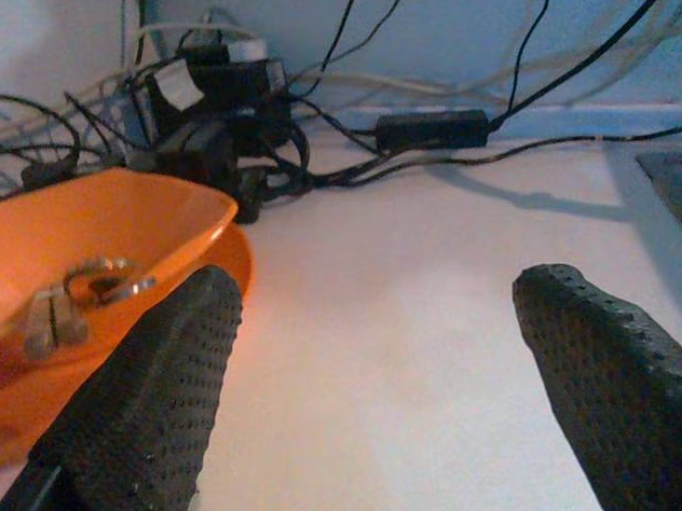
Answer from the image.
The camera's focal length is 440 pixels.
Which is nearer to the camera, would you say: the surface at 551,353 or the surface at 362,65? Reply in plain English. That would be the surface at 551,353.
How much further away from here is the surface at 506,66 than the surface at 314,265? Reply in plain English. Around 6.9 inches deeper.
Which has more distance from the camera: the surface at 99,43 or the surface at 487,206? Reply in plain English. Farther: the surface at 99,43
how far apart the surface at 487,206 and the surface at 572,344
Reply in plain English. roughly 12.6 inches
Does the gap between the lens and the surface at 572,344 exceed 1.2 inches? Yes
